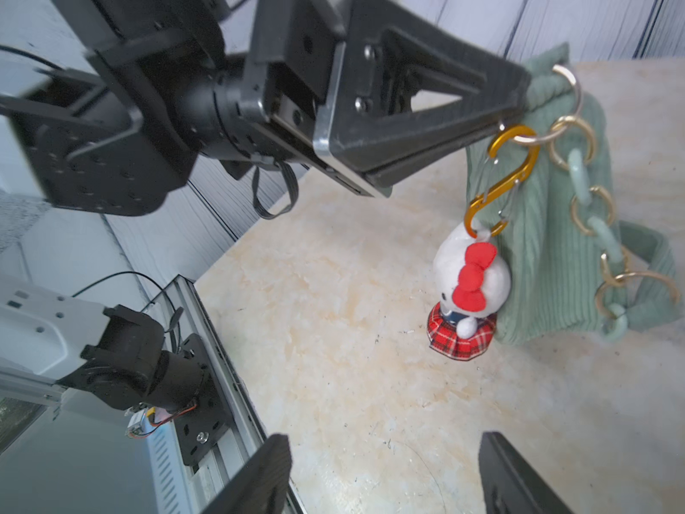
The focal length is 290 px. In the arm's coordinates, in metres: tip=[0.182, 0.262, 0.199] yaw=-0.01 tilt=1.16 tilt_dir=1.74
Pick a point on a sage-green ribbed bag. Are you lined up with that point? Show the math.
Sage-green ribbed bag: pixel (552, 258)
Going straight down, the gripper lands at: (476, 484)
Gap right in the picture ≈ 0.079 m
Gap up in the picture ≈ 0.085 m
Picture right, in the arm's axes = (cos(yaw), sin(yaw)) = (cos(-0.01), sin(-0.01)) = (1.000, -0.010)
Picture up, in the arm's axes = (-sin(yaw), cos(yaw)) = (0.010, 1.000)
Move = gap right · picture right + gap up · picture up = 0.079 · (1.000, -0.010) + 0.085 · (0.010, 1.000) = (0.080, 0.084) m
Target = tip + move = (0.182, 0.262) + (0.080, 0.084) = (0.262, 0.346) m
Distance to move = √(0.080² + 0.084²) = 0.116 m
Lined up (within 0.02 m)? 0.116 ≥ 0.02, so no
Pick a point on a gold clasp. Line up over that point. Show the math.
Gold clasp: pixel (518, 175)
Going straight down, the gripper lands at: (476, 484)
Gap right in the picture ≈ 0.066 m
Gap up in the picture ≈ 0.094 m
Picture right, in the arm's axes = (cos(yaw), sin(yaw)) = (cos(-0.01), sin(-0.01)) = (1.000, -0.010)
Picture up, in the arm's axes = (-sin(yaw), cos(yaw)) = (0.010, 1.000)
Move = gap right · picture right + gap up · picture up = 0.066 · (1.000, -0.010) + 0.094 · (0.010, 1.000) = (0.067, 0.093) m
Target = tip + move = (0.182, 0.262) + (0.067, 0.093) = (0.249, 0.355) m
Distance to move = √(0.067² + 0.093²) = 0.115 m
Lined up before the move (within 0.02 m)? 0.115 ≥ 0.02, so no
